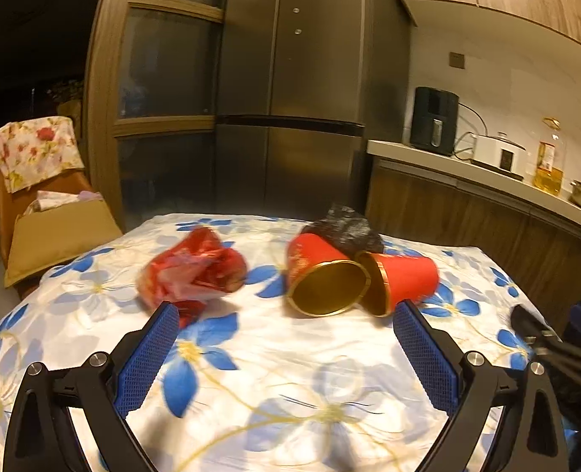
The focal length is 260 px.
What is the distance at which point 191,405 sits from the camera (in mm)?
139

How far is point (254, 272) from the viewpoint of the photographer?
0.313 m

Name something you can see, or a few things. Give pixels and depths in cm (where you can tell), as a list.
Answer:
- flowered tablecloth (287,379): 17.9 cm
- seat cushion (60,231)
- crumpled red wrapper (192,272): 20.3 cm
- fridge (291,83): 83.4 cm
- black crumpled bag (349,227): 32.7 cm

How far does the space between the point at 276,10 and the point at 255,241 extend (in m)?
0.975

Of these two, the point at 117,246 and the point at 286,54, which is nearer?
the point at 117,246

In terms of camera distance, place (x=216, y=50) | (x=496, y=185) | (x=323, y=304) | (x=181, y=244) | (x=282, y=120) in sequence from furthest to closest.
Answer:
(x=216, y=50)
(x=282, y=120)
(x=496, y=185)
(x=323, y=304)
(x=181, y=244)

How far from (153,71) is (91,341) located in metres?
1.158

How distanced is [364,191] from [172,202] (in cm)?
90.6

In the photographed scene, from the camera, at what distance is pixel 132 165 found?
0.948 metres

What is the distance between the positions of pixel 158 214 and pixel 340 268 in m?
1.150

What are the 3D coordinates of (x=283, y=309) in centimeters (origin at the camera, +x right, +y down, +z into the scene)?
(-0.7, 7.4, 25.7)

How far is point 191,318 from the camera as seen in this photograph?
0.709ft

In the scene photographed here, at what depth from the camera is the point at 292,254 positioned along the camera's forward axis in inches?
11.07

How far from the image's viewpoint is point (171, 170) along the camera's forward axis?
3.716 feet

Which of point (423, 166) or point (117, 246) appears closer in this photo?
point (117, 246)

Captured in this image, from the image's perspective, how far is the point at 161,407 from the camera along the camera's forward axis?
0.131 meters

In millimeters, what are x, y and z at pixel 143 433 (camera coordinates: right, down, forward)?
(-92, 125, 109)

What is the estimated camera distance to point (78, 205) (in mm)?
660
